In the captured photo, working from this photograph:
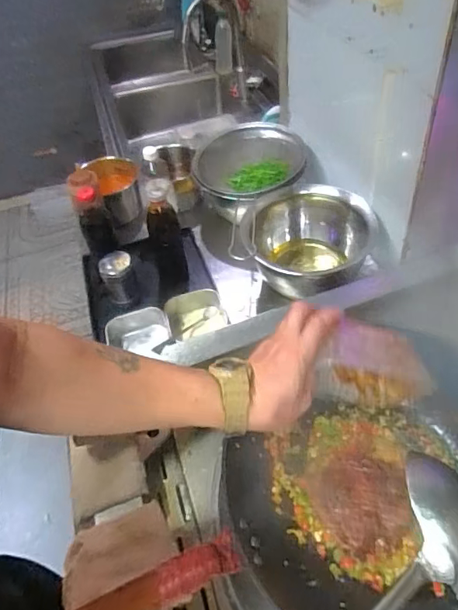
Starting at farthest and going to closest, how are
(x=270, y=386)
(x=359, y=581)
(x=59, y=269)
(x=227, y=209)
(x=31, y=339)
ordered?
(x=59, y=269) > (x=227, y=209) > (x=359, y=581) > (x=270, y=386) > (x=31, y=339)

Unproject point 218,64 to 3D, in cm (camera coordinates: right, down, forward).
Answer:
(-4.5, -100.3, 178.4)

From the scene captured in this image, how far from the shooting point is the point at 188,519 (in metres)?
0.733

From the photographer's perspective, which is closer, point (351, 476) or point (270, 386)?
point (270, 386)

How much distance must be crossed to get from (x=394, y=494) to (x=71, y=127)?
2.172 m

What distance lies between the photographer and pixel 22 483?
1.621 m

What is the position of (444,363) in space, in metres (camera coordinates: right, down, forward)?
(0.303, 0.074, 0.684)

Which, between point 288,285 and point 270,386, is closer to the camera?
point 270,386

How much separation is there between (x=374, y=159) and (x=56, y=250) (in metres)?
1.688

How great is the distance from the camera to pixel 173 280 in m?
1.047

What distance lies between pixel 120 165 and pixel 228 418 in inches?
33.38

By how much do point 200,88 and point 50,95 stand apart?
882mm

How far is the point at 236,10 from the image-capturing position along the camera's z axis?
1511 millimetres

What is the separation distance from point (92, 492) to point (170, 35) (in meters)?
1.794

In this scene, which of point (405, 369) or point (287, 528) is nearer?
point (405, 369)

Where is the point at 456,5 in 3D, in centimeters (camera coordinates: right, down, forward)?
(33.2, -43.5, 59.6)

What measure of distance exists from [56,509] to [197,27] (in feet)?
5.767

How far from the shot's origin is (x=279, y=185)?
3.300 ft

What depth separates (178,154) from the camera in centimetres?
121.8

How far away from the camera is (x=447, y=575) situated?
483 mm

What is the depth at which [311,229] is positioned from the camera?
39.71 inches

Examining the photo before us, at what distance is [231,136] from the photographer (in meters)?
1.131

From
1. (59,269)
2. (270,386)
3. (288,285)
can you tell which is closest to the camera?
(270,386)
